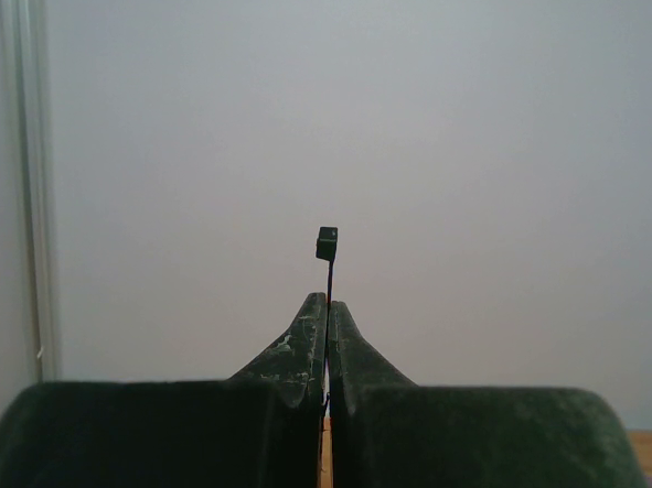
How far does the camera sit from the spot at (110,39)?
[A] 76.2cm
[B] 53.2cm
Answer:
[B]
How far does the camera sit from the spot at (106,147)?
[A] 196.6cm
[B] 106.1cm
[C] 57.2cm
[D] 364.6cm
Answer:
[C]
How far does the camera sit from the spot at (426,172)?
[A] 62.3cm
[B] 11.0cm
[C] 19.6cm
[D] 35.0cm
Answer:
[A]
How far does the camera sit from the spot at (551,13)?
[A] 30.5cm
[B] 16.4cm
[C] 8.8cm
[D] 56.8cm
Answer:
[D]
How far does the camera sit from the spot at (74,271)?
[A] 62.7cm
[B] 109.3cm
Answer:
[A]
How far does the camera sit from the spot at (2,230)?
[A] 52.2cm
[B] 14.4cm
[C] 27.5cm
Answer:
[A]
